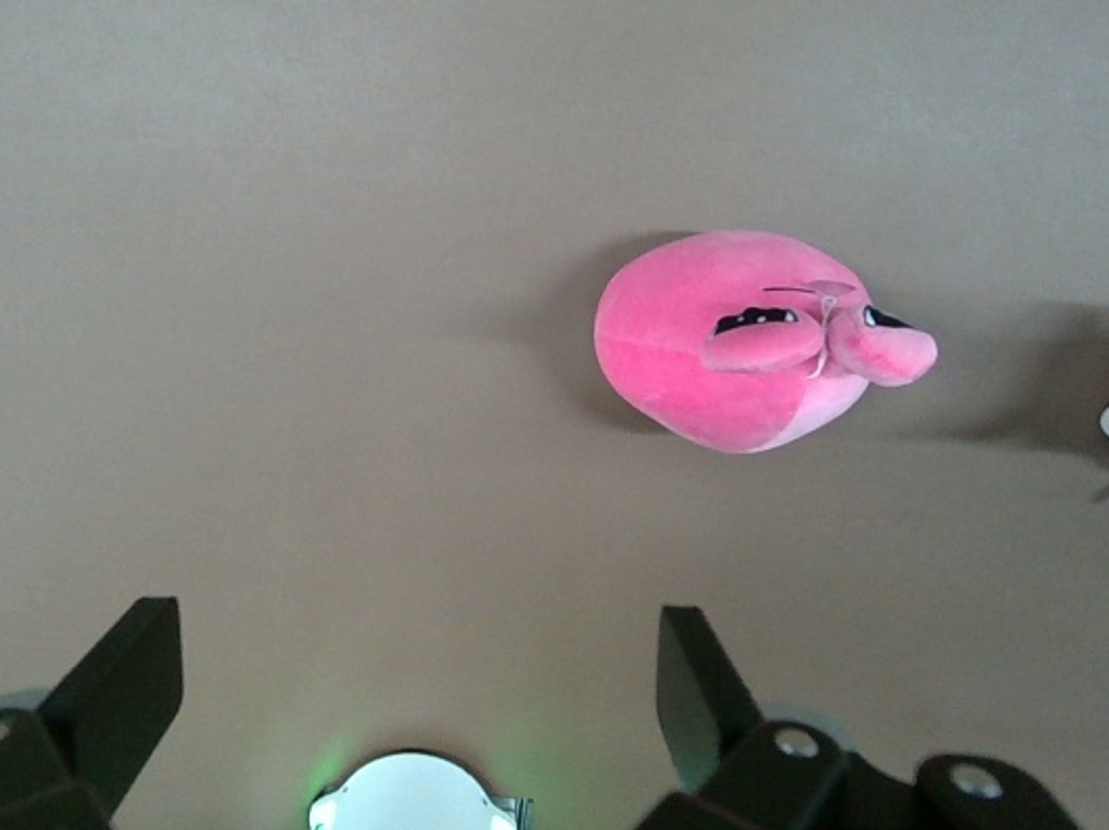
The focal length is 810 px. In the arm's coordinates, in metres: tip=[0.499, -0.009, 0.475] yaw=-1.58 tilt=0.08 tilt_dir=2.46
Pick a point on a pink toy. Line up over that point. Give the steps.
Pink toy: at (741, 339)
Spot straight below the gripper: (488, 341)
Offset right in the image ≈ 0.141 m
Offset up in the image ≈ 0.023 m
Image right, in the arm's axes = (cos(yaw), sin(yaw)) = (cos(-1.58), sin(-1.58)) = (-0.009, -1.000)
Image up, in the arm's axes = (-sin(yaw), cos(yaw)) = (1.000, -0.009)
Move = offset right × image right + offset up × image up = 0.141 × (-0.009, -1.000) + 0.023 × (1.000, -0.009) = (0.022, -0.141) m
Target = tip + move = (0.499, -0.009) + (0.022, -0.141) = (0.521, -0.150) m
Distance to move = √(0.022² + (-0.141)²) = 0.143 m
Already lined up (within 0.02 m)? 0.143 ≥ 0.02, so no
